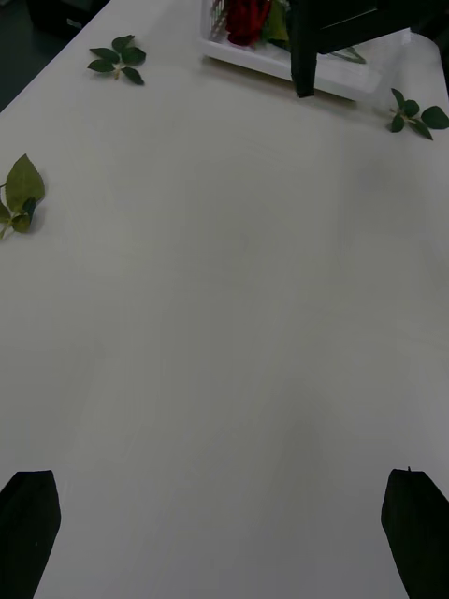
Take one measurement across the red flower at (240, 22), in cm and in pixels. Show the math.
Real size ≈ 7.0 cm
Opposite edges: (226, 22), (264, 22)
Size in the image = 264 - 226 = 38 px
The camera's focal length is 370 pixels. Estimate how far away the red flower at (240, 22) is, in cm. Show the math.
Distance from the camera = focal length · real size / size in the image = 370 · 7.0 / 38 = 68.2 cm
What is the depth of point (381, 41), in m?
0.704
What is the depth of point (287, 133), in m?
0.604
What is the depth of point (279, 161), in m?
0.564
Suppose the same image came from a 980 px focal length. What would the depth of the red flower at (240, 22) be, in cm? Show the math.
Distance from the camera = focal length · real size / size in the image = 980 · 7.0 / 38 = 180.5 cm
